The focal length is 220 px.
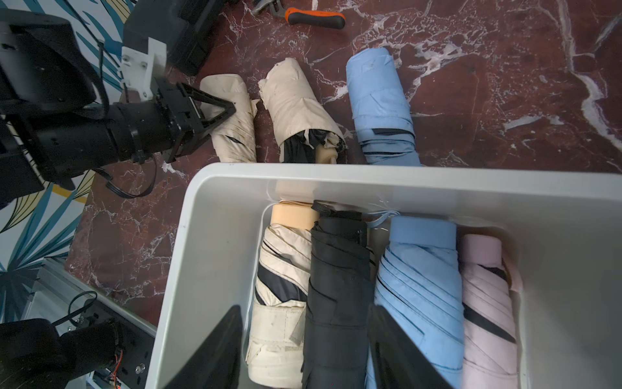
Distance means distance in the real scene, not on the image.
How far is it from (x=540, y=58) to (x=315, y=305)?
0.346 metres

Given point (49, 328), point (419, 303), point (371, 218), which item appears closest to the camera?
point (419, 303)

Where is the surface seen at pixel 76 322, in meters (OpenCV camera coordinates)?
(-0.417, 0.221, 0.396)

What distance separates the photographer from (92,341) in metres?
0.331

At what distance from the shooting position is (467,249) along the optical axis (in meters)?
0.190

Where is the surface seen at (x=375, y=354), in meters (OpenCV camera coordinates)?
(0.028, 0.060, 0.087)

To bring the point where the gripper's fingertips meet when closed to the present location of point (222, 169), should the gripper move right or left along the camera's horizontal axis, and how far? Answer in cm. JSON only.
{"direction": "left", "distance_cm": 7.0}

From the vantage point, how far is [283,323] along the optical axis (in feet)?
0.663

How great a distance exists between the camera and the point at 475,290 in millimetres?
176

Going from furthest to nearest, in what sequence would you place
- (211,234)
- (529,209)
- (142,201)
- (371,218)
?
(142,201) > (371,218) > (211,234) > (529,209)

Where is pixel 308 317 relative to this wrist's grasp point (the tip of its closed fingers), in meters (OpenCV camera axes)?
(0.002, 0.048, 0.089)

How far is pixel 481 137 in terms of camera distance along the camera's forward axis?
24.9 cm

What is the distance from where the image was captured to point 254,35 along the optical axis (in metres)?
0.404

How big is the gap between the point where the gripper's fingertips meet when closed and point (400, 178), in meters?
0.090

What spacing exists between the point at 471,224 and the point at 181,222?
0.256 meters

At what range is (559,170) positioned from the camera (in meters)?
0.220

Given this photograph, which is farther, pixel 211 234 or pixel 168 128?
pixel 168 128

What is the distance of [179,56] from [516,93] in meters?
0.506

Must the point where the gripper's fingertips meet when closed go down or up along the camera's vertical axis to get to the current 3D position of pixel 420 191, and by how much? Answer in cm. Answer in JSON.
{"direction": "up", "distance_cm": 5.1}

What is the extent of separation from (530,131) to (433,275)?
0.637ft

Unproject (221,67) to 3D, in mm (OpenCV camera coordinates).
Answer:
(-160, -221, 418)

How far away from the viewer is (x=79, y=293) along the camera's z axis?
0.428m

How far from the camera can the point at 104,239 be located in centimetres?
44.6

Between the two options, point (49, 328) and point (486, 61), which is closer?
point (486, 61)

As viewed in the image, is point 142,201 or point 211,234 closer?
point 211,234

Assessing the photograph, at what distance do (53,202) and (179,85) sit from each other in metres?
0.509

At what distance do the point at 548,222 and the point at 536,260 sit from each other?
44mm
